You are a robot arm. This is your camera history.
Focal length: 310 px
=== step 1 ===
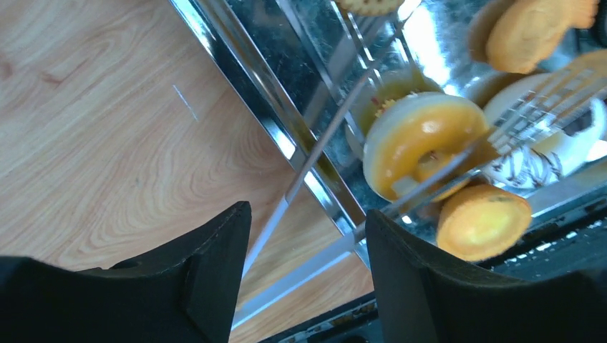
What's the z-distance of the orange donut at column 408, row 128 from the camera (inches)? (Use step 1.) 6
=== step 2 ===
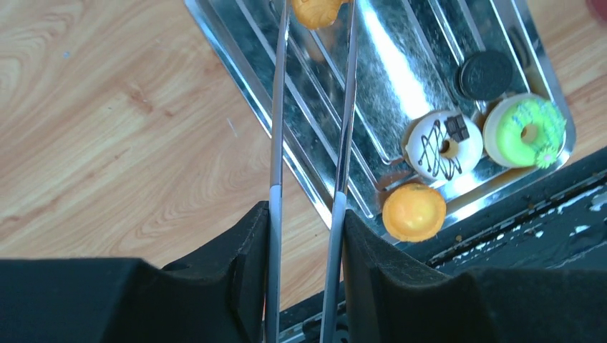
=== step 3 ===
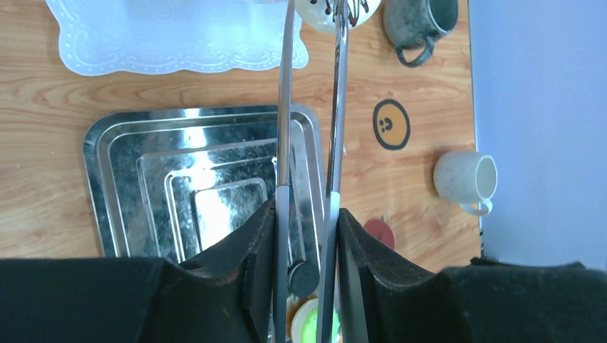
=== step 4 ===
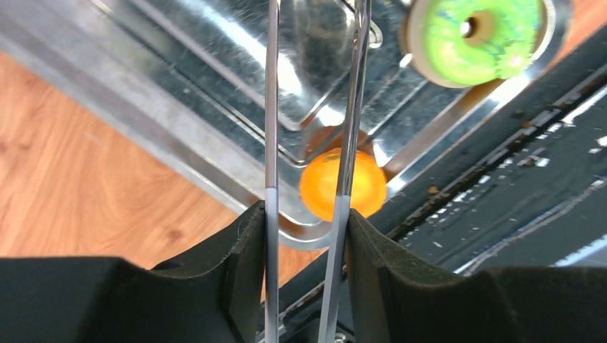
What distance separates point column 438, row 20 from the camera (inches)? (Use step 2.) 11
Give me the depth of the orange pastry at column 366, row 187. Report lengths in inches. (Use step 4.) 9
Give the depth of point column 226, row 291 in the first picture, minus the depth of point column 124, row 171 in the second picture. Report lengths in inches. -9
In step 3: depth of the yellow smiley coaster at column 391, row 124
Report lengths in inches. 20
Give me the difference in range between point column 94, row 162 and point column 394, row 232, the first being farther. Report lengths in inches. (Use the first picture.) 3
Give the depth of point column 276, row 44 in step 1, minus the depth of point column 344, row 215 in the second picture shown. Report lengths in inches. 1
